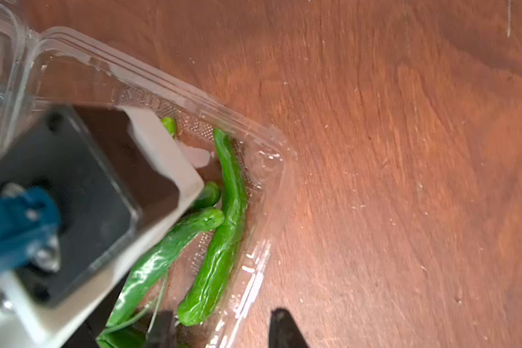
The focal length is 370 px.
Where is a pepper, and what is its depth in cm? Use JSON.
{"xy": [207, 292], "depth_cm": 19.7}
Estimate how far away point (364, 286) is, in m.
0.180
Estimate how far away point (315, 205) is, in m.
0.184
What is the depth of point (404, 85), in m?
0.168
